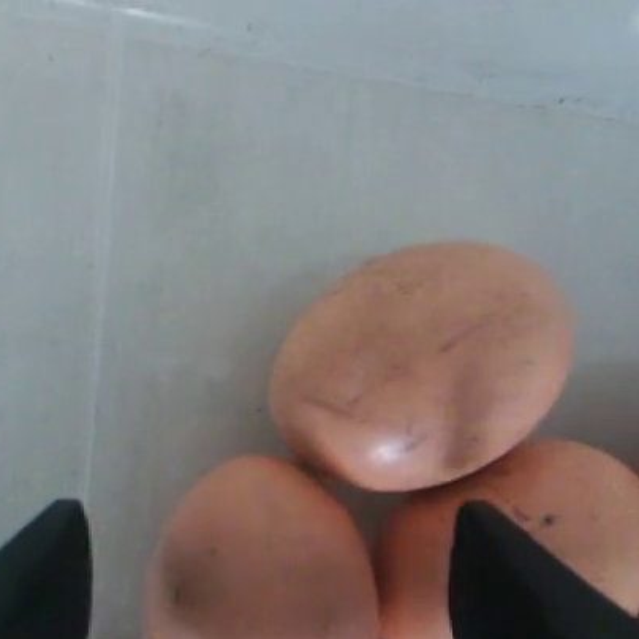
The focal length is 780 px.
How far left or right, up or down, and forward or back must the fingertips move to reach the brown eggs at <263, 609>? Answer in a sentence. Reaching the brown eggs at <263, 609> means the fingers travel 0.3 centimetres to the left, 0.8 centimetres down and 0.3 centimetres back.
